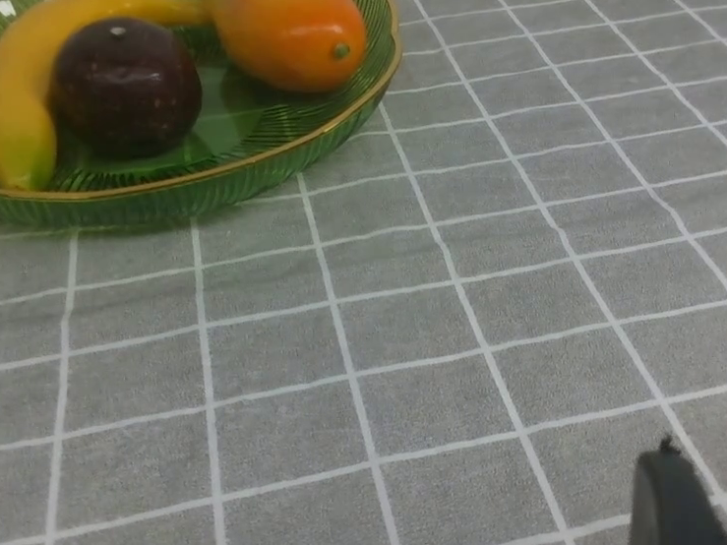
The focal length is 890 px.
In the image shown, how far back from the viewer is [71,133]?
0.437m

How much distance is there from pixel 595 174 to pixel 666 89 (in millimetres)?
86

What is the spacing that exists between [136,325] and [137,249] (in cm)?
4.8

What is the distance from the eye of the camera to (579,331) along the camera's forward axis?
1.029ft

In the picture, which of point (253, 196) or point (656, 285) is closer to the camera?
point (656, 285)

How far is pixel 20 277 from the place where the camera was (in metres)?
0.365

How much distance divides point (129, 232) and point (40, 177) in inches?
1.87

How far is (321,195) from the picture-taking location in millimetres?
395

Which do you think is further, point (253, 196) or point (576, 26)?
point (576, 26)

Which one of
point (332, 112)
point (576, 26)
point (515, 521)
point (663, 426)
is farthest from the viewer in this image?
point (576, 26)

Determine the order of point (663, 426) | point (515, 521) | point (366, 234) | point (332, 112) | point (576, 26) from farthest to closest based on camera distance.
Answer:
point (576, 26), point (332, 112), point (366, 234), point (663, 426), point (515, 521)

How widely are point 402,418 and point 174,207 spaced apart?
0.138m

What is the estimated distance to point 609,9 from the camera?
1.708 ft

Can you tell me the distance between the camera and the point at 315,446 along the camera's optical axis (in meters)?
0.283

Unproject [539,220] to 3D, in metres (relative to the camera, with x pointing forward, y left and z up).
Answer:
(0.367, -0.073, 0.021)

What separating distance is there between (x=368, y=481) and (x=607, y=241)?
148 mm

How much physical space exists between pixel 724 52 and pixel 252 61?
0.246 metres

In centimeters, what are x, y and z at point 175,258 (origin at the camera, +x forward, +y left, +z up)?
(36.7, 7.6, 0.6)

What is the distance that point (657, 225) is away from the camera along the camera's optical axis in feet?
1.171

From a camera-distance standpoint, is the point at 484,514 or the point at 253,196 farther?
the point at 253,196

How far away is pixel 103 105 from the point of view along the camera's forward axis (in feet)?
1.320

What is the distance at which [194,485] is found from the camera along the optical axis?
27.6 centimetres

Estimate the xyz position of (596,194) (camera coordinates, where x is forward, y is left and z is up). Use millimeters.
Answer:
(378, -100, 34)
